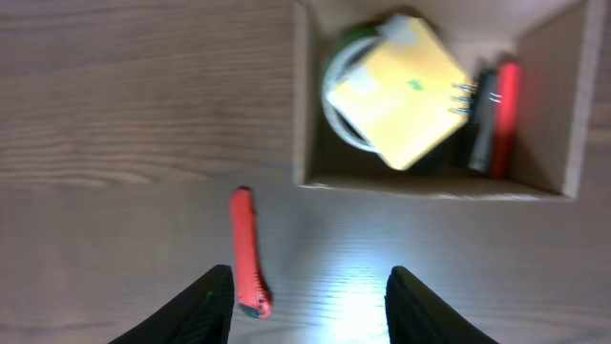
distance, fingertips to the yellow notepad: 6.2 inches
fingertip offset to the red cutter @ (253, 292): Left by 2.4 inches, down by 8.1 inches, forward by 7.3 inches
